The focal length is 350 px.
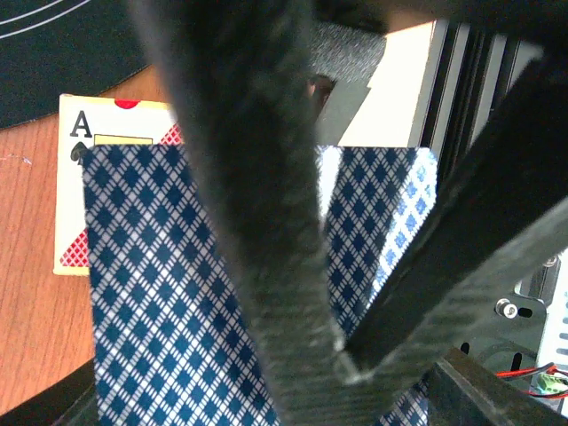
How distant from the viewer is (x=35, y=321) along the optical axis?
0.631 feet

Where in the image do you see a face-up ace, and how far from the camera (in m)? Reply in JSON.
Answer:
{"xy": [71, 195], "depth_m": 0.175}

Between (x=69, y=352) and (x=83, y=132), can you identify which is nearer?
(x=83, y=132)

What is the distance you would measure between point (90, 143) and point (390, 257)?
0.546ft

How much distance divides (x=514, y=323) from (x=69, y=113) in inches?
11.57

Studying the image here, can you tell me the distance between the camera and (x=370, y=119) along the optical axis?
0.218 metres

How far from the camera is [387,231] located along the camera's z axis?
2.54 inches

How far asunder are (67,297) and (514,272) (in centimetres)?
21.7

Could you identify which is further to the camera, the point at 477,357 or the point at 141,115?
the point at 477,357

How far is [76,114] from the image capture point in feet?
0.569

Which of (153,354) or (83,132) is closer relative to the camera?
(153,354)

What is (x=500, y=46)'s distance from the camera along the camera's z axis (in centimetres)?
23.1

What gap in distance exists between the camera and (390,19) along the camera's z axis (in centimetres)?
9.0

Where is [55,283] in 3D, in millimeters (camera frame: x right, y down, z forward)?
(-127, 39, 193)

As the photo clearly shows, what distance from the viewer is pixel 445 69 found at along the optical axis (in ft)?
0.754

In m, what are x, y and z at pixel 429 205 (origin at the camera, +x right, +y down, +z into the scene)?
(0.028, -0.002, 0.066)

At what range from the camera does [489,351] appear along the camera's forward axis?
22.5 cm
